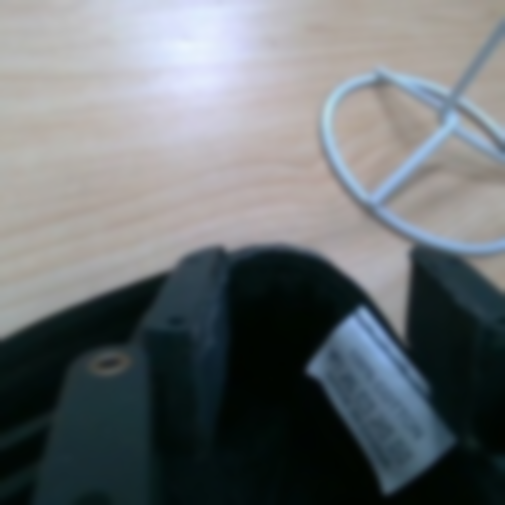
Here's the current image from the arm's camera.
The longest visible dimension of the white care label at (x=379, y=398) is 34 mm.
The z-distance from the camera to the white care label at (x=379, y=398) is 95 mm.
